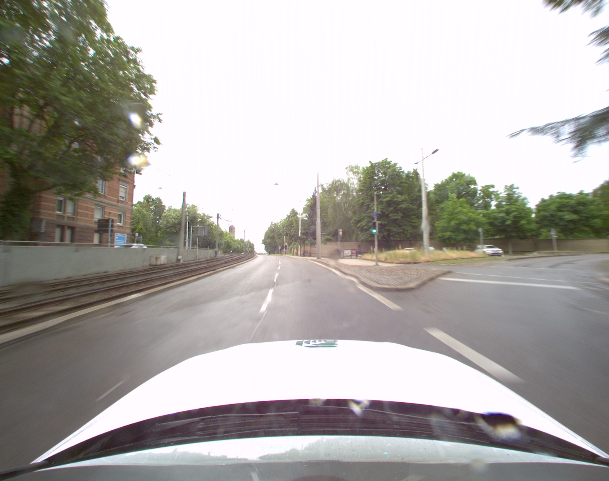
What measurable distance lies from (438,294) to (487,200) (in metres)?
61.1

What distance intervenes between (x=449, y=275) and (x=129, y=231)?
40.4m

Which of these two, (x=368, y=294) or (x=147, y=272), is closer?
(x=368, y=294)

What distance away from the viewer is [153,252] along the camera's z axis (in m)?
23.2

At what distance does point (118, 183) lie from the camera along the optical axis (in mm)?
35680

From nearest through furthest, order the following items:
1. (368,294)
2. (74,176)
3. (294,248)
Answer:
1. (368,294)
2. (74,176)
3. (294,248)

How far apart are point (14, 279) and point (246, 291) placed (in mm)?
11316

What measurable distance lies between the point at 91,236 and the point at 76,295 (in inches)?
1119

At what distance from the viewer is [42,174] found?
1905 cm

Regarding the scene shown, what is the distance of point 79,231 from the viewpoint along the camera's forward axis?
29827mm

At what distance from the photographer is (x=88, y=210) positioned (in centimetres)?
3132

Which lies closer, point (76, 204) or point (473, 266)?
point (473, 266)

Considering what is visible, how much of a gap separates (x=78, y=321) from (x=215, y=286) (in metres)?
4.33

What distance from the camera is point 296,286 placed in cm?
915

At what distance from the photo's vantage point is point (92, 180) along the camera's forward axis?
23591 mm

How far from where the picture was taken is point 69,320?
5.34m

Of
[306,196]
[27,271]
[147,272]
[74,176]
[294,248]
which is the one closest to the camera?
[27,271]

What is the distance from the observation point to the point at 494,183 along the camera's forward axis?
55.5 metres

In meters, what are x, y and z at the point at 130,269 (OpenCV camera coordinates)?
(-12.01, 1.99, 18.46)

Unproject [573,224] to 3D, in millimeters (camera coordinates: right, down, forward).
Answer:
(34329, -1952, 31644)

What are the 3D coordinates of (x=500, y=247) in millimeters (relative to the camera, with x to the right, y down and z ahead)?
(24185, 893, 30915)

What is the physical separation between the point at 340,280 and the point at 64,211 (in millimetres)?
32886

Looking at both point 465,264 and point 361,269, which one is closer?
point 361,269
